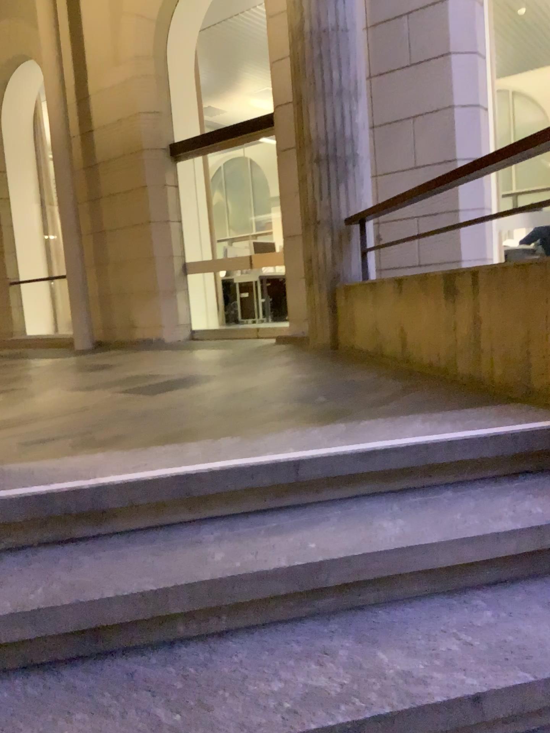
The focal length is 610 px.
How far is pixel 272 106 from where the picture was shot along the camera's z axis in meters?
4.62

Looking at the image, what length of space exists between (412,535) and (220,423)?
2.97 feet

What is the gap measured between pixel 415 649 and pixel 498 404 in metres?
1.22

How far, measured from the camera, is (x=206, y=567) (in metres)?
1.41

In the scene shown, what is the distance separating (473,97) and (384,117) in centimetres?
68

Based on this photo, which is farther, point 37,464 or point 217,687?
point 37,464

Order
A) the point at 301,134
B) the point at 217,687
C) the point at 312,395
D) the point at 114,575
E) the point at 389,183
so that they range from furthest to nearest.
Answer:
the point at 389,183, the point at 301,134, the point at 312,395, the point at 114,575, the point at 217,687

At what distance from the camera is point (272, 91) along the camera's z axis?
4.60m

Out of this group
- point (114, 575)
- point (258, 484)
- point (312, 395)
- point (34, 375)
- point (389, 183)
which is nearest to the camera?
point (114, 575)

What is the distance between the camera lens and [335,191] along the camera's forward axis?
4.33m

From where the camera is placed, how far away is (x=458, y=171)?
2.60 metres

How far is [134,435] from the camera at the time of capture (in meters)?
2.11

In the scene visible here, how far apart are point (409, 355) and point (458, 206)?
2073 millimetres

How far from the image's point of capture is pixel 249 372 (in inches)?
139

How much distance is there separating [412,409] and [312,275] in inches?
98.8

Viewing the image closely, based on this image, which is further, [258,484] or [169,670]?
[258,484]

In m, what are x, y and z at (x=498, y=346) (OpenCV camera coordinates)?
(0.88, -0.05, 2.40)

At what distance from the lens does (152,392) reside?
3.07 meters

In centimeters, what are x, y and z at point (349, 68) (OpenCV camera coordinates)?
(53, -205, 431)

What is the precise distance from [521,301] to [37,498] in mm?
1759

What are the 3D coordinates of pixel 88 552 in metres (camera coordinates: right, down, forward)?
(-0.46, 0.49, 1.53)

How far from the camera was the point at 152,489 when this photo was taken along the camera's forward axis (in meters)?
1.65

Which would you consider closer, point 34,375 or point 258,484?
point 258,484
